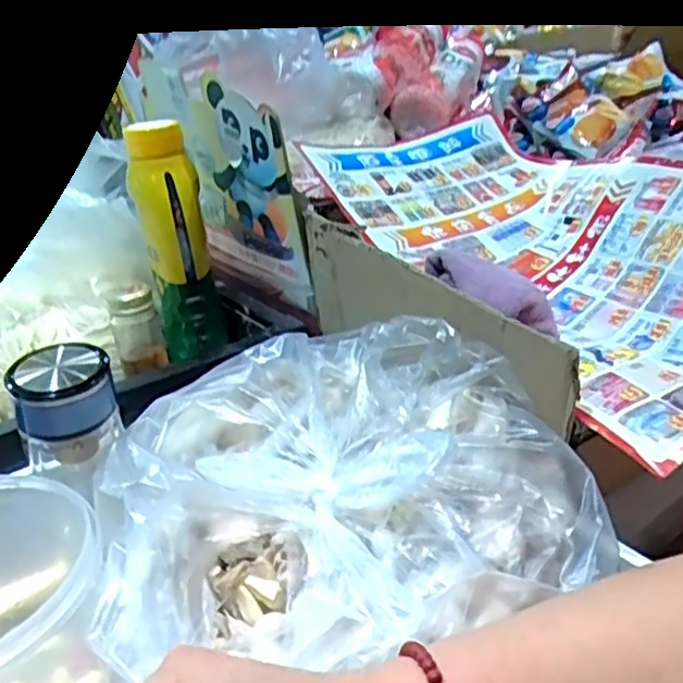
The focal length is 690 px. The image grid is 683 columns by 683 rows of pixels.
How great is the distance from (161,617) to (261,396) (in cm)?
14.4

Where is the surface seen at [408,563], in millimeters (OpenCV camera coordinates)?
(35, 115, 357)

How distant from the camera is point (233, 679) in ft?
0.83

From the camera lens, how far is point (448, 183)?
65.9cm

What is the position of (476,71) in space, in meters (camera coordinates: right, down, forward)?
(0.160, -0.320, 0.815)

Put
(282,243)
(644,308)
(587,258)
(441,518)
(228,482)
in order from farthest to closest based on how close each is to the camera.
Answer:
1. (282,243)
2. (587,258)
3. (644,308)
4. (228,482)
5. (441,518)

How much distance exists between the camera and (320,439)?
1.397 ft

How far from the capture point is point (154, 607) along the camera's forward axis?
1.211 feet

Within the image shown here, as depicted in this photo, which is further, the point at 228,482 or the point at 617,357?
the point at 617,357

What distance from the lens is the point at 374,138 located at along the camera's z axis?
692 mm

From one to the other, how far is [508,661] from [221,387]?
251mm

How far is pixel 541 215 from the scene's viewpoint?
64.1cm

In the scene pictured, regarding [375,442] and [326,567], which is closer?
[326,567]

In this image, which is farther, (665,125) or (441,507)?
(665,125)

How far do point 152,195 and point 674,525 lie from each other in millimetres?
556

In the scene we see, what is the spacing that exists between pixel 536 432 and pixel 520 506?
47 mm

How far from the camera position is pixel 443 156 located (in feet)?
2.29

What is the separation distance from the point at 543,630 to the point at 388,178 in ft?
1.44

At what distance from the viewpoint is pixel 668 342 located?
19.40 inches

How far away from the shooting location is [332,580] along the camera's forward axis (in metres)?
0.36

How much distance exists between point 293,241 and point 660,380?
33.6cm

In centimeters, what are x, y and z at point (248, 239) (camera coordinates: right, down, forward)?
(-9.5, -10.4, 70.4)

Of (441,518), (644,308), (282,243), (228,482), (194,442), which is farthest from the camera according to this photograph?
(282,243)
